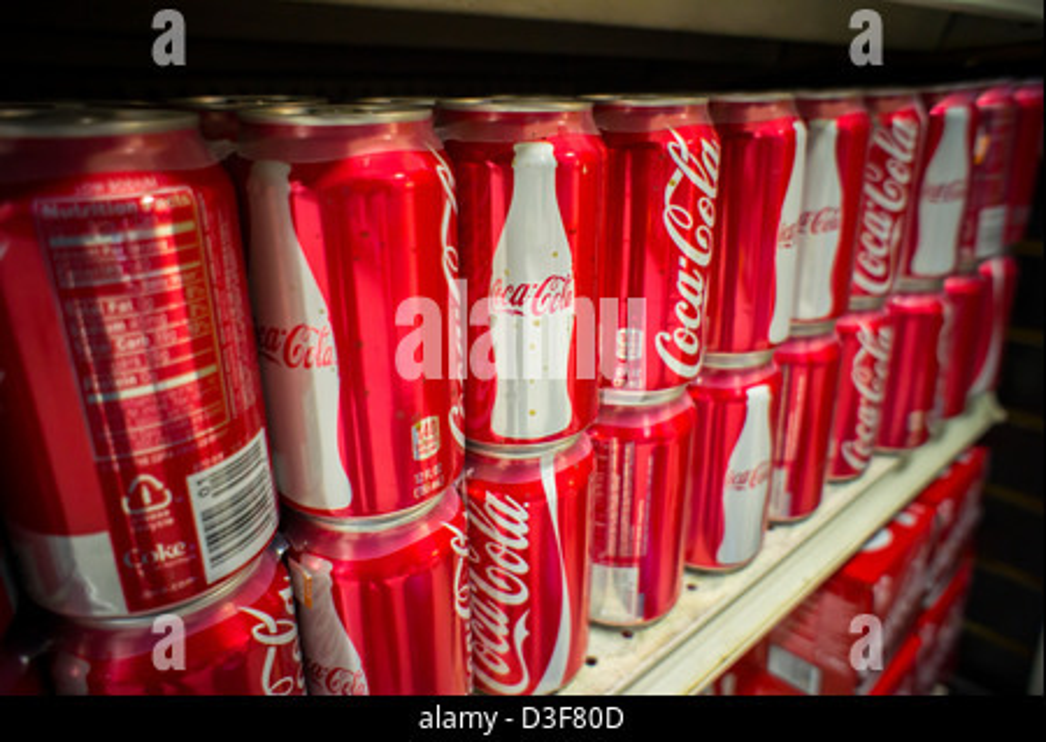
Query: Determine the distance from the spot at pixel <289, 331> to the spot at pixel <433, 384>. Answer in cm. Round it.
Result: 5
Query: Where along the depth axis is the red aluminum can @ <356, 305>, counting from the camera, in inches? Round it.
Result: 10
